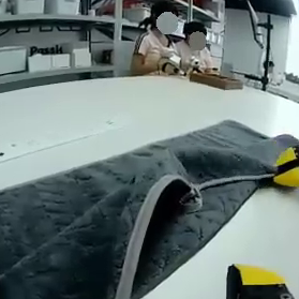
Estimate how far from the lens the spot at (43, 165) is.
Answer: 28 cm
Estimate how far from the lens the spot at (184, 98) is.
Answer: 79 cm
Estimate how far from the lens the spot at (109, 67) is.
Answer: 237 cm
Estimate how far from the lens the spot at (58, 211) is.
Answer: 19 cm
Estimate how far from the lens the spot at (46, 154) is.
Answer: 31 cm
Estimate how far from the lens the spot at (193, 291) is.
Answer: 14 cm
